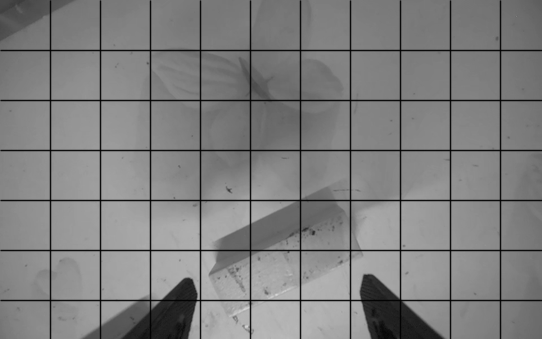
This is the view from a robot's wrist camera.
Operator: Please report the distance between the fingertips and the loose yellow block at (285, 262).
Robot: approx. 0.9 inches
